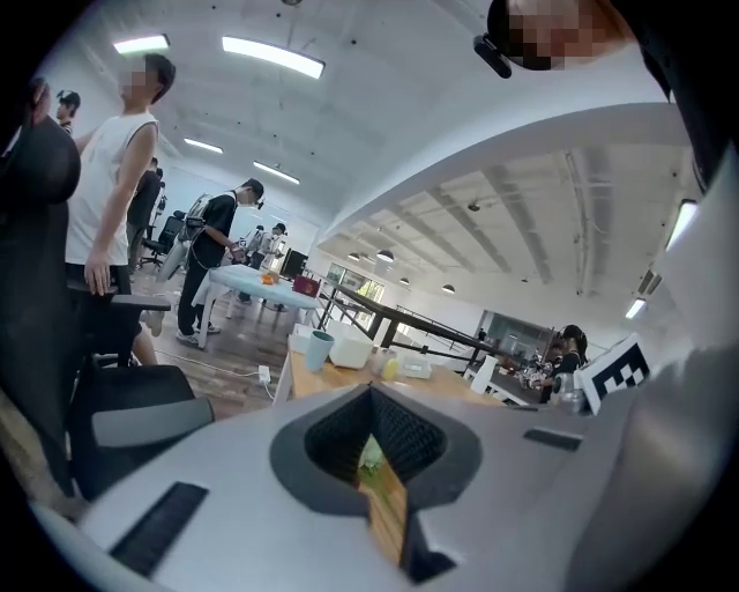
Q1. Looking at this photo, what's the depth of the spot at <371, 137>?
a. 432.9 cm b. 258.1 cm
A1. b

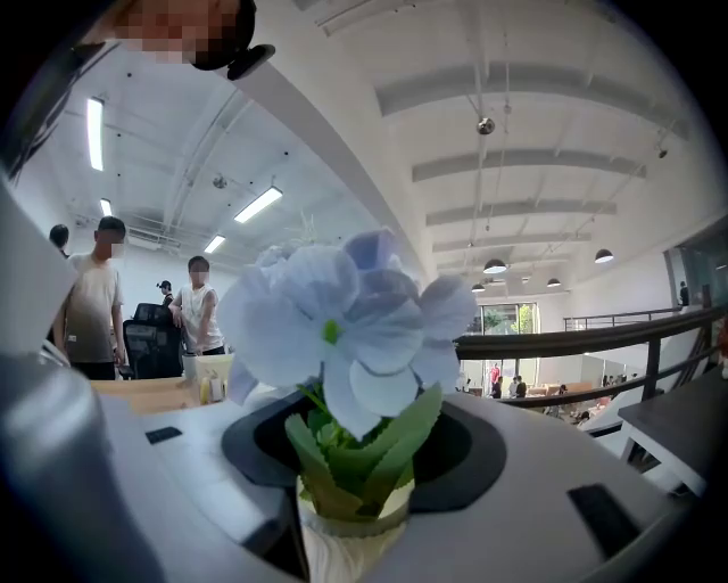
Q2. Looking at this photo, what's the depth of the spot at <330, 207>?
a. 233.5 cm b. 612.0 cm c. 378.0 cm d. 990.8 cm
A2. c

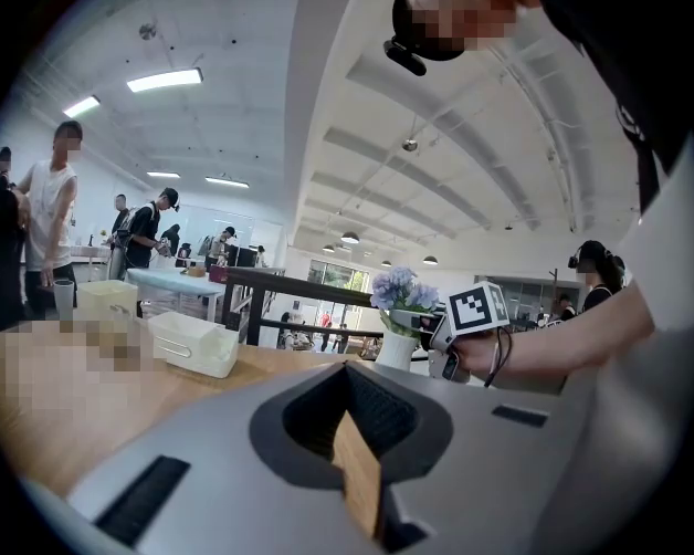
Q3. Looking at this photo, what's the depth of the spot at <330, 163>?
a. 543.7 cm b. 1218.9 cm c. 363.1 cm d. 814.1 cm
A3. c

